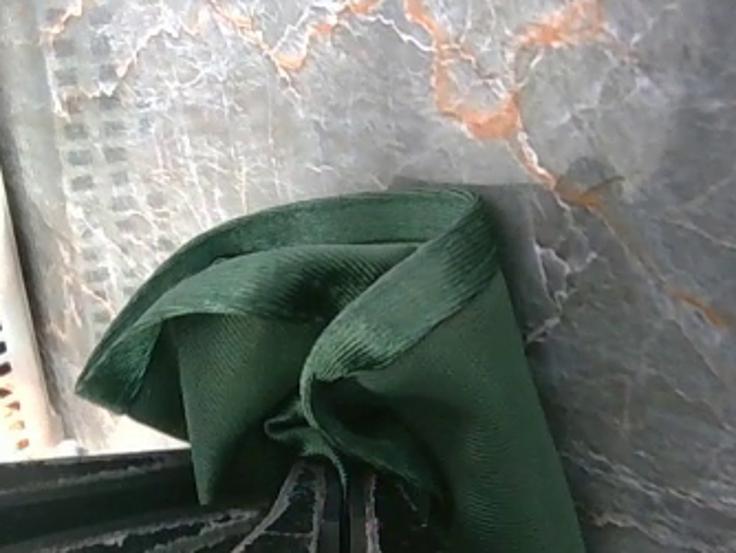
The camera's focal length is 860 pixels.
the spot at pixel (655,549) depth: 10.7 centimeters
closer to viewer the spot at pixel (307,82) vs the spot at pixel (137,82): The spot at pixel (307,82)
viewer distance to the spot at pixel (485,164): 11.5 centimeters
